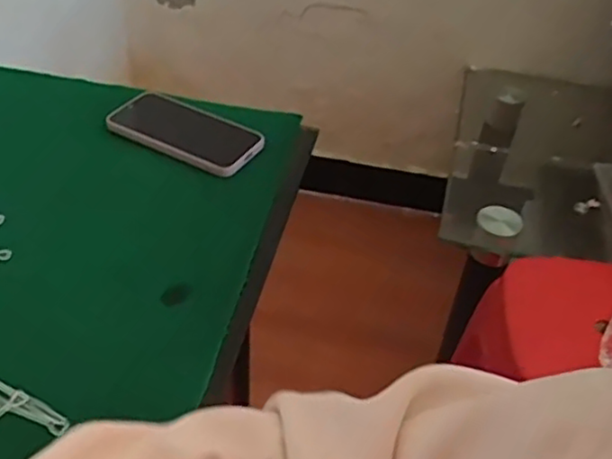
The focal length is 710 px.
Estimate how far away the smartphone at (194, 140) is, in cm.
75.9
